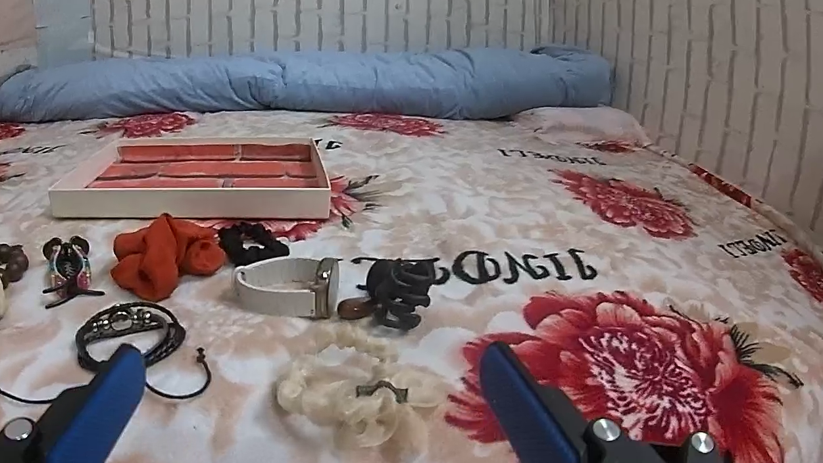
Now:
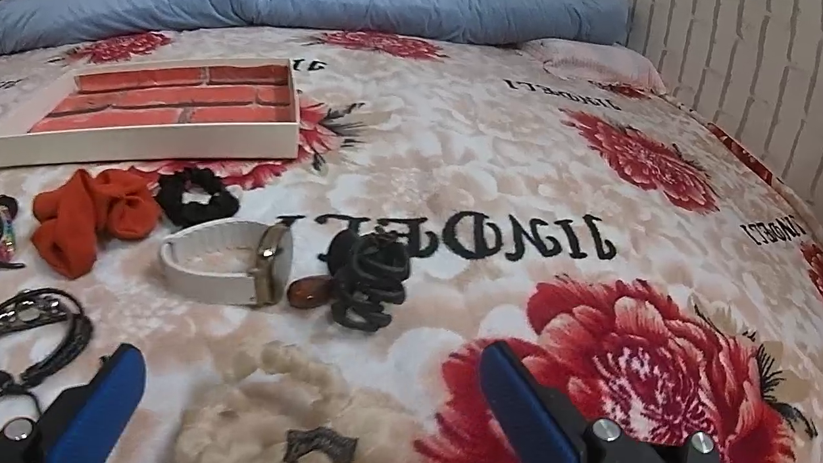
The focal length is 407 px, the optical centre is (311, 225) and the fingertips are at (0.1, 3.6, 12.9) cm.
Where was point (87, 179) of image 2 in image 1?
[171, 221]
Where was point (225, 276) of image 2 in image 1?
[293, 292]
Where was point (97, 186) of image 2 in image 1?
[178, 227]
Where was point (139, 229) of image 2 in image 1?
[210, 265]
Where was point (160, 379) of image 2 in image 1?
[247, 363]
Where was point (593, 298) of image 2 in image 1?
[577, 304]
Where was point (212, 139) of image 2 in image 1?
[255, 201]
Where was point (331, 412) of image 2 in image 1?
[387, 372]
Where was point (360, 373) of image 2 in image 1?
[402, 354]
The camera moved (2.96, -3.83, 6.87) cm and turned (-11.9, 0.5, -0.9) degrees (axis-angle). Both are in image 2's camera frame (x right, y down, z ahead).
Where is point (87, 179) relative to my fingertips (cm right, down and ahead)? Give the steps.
In image 1: (171, 221)
Lens distortion: too large to triangulate
Estimated depth ≈ 22.3 cm
Right of the camera ≈ -13.8 cm
Down from the camera ≈ -2.8 cm
From the fingertips = (right, down, depth) - fingertips = (-13.8, -2.8, 22.3) - (0.1, 3.6, 12.9) = (-13.9, -6.4, 9.4) cm
Between the fingers? no
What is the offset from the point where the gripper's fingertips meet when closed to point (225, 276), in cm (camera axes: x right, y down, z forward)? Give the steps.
In image 1: (293, 292)
Lens distortion: small
Without the rotation = (293, 292) rotated by (11.9, -0.5, 0.9) degrees = (289, 207)
Disparity in y = 207 - 276 = -69 px
Pixels from centre = 207 - 225 = -18 px
Depth = (focal length · move down - pixels from centre · move ahead) / disparity = (407 · (-3.83) - (-18) · 6.87) / (-69) = (-1558.81 - (-123.66)) / (-69) = -1435.15 / (-69) = 20.8 cm
Right of the camera = (x - centre x) · depth / focal length = (225 - 311) · 20.8 / 407 = -4.4 cm
Down from the camera = (y - centre y) · depth / focal length = (276 - 225) · 20.8 / 407 = 2.6 cm
From the fingertips = (right, down, depth) - fingertips = (-4.4, 2.6, 20.8) - (0.1, 3.6, 12.9) = (-4.5, -1.0, 7.9) cm
Between the fingers? no
